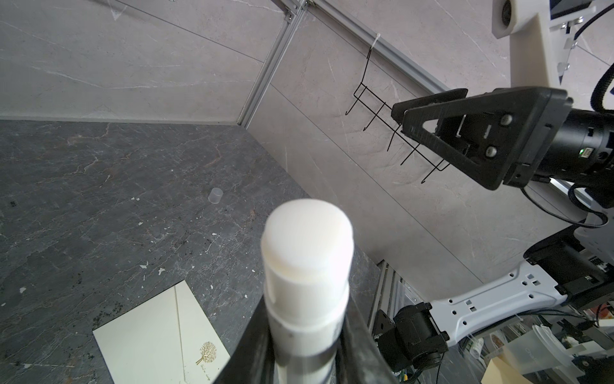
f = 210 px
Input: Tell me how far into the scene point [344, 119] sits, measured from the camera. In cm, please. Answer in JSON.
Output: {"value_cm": 71.7}
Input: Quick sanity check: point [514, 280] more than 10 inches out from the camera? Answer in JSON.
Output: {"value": true}
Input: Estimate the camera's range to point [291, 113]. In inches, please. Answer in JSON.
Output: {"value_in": 31.5}
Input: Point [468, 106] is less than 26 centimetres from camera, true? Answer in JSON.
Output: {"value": true}
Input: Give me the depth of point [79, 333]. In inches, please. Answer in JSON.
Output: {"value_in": 9.6}
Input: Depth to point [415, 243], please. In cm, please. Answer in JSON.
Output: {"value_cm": 68.9}
